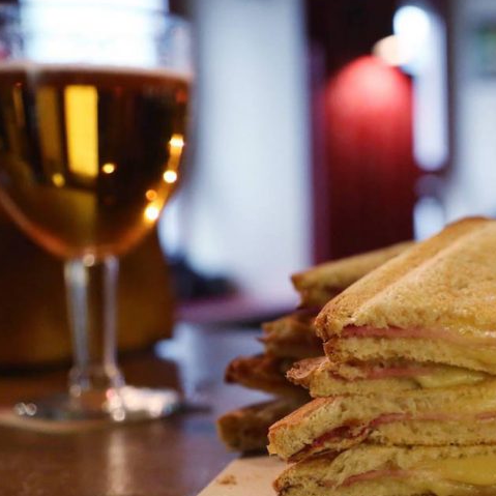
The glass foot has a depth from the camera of 22.5 inches.
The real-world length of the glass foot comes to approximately 2.5 inches.
